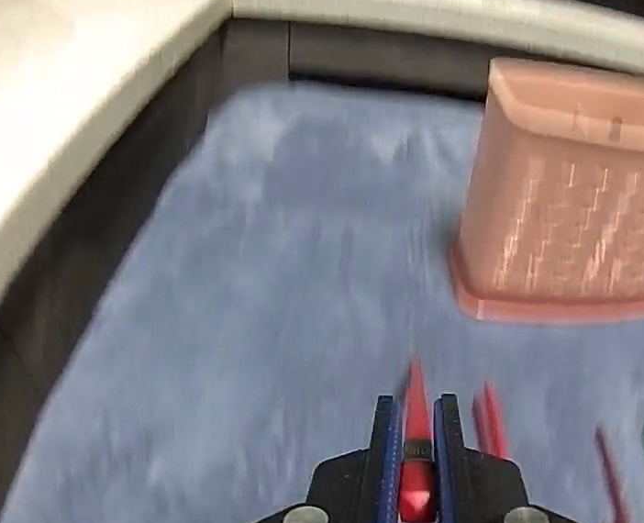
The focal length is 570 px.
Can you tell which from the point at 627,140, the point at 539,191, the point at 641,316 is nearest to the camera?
the point at 627,140

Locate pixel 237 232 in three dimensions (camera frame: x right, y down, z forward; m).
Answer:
(-0.062, -0.021, 0.406)

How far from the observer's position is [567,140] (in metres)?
0.259

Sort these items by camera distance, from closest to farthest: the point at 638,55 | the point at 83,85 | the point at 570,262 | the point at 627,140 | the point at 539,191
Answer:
the point at 627,140, the point at 539,191, the point at 570,262, the point at 83,85, the point at 638,55

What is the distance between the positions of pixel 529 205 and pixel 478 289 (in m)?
0.076

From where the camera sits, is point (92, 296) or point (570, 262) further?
point (92, 296)

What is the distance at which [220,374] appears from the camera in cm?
32.3

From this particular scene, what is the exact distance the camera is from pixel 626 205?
0.282 meters

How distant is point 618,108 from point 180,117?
477mm

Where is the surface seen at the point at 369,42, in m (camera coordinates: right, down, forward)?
(0.055, -0.285, 0.696)

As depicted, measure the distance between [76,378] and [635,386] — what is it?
13.73 inches

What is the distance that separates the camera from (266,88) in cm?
55.7

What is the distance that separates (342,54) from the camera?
0.714 meters

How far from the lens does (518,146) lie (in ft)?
0.882

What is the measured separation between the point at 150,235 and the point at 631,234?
329 millimetres

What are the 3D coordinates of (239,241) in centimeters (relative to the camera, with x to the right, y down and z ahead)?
(-5.9, -1.4, 40.0)

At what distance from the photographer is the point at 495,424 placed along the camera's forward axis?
11.63 inches

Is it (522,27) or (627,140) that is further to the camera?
(522,27)

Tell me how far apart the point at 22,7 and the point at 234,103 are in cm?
37.9

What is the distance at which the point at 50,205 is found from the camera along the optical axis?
0.382m

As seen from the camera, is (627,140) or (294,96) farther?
(294,96)

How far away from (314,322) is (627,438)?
20.6cm

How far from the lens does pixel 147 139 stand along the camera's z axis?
54.1 centimetres
